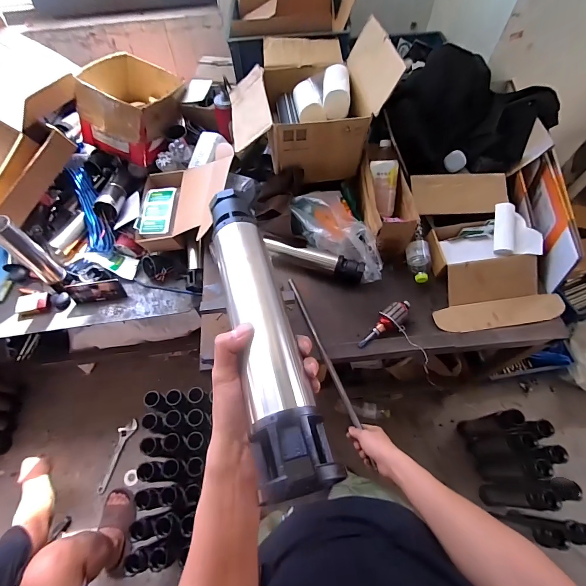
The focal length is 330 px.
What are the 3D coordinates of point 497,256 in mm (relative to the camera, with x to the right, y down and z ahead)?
(559, -99, 903)

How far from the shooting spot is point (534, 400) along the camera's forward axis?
150.7 cm

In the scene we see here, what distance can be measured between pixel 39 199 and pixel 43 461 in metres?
0.911

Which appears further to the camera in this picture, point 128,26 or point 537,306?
point 128,26

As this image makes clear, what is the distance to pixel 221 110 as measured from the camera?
1110 millimetres

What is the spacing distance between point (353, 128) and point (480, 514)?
2.889 ft

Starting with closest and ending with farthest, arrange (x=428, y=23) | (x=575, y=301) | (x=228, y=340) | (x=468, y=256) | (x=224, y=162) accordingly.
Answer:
(x=228, y=340)
(x=468, y=256)
(x=224, y=162)
(x=428, y=23)
(x=575, y=301)

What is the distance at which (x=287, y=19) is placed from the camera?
104.0 centimetres

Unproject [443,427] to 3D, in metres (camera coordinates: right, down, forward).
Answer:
(0.670, 0.602, 1.447)

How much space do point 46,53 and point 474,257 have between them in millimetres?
1603

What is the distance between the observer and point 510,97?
104.4 centimetres

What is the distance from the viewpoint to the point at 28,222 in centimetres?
104.3

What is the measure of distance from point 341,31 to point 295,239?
0.709m

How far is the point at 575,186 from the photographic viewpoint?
1.783m

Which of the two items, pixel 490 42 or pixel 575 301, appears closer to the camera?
pixel 490 42

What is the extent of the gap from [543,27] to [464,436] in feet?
5.075

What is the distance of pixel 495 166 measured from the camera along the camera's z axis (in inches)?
38.71

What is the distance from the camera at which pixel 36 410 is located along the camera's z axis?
1.403m

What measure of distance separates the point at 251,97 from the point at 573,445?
1944mm

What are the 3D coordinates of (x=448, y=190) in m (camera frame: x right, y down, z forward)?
(0.454, -0.299, 0.967)

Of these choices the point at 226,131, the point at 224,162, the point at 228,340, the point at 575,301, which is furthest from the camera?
the point at 575,301

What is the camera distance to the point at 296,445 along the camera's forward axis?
0.827 feet
